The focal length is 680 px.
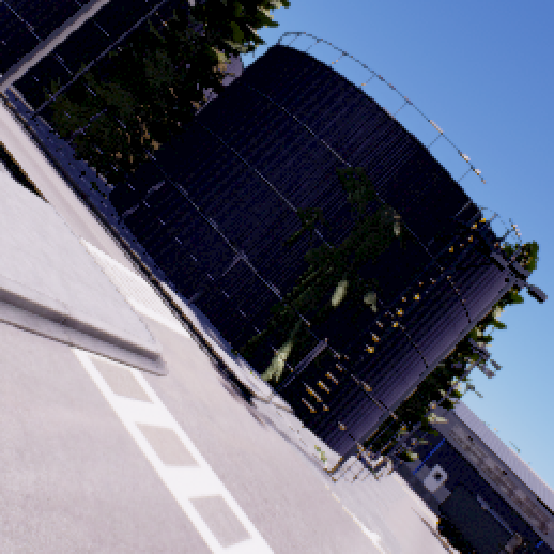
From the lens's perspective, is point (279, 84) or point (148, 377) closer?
point (148, 377)

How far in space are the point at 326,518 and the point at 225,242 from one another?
13.5 m

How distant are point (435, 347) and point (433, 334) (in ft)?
3.96

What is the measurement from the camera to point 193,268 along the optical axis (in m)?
30.5

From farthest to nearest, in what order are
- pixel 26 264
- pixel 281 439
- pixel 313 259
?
pixel 313 259 > pixel 281 439 > pixel 26 264

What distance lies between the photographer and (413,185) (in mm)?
30620

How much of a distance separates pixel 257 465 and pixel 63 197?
11.1 metres

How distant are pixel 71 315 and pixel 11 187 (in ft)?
17.2

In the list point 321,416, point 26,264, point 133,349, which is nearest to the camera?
point 26,264

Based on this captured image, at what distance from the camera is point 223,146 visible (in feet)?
106

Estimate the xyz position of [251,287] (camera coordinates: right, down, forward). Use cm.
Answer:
(-115, 19, 3030)

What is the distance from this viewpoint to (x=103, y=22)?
3790 cm

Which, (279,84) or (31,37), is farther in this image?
(31,37)

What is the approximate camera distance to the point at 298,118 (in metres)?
31.3

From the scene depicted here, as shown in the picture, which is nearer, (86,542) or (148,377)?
(86,542)

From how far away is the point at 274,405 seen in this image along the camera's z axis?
2796cm

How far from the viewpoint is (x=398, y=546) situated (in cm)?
2872

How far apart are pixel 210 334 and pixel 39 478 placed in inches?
757

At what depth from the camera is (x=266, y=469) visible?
18017 millimetres

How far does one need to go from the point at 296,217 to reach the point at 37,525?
24.3 metres

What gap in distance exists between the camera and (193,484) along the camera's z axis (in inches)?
468

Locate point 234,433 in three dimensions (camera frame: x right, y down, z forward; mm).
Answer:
(-1082, 3559, 17956)

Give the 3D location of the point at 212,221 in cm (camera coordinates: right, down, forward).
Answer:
(-272, -252, 2883)
